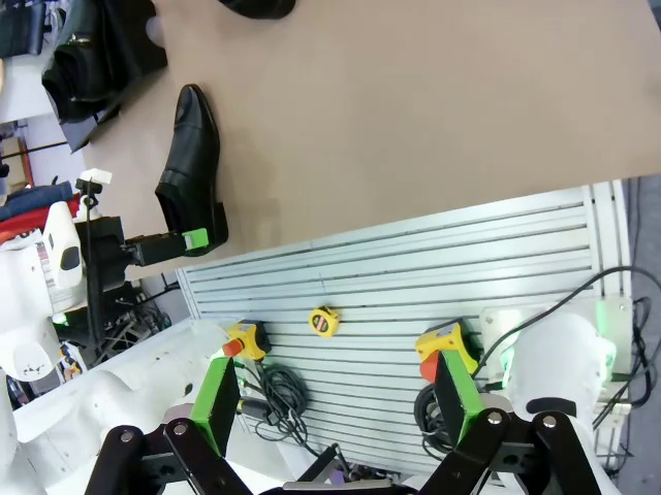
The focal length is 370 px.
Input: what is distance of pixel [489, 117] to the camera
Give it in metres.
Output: 0.336
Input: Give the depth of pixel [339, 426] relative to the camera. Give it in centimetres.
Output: 84.4
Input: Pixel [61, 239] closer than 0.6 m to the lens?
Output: yes
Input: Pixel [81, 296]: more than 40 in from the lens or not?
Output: no
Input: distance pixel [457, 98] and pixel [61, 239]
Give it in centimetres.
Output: 43.7
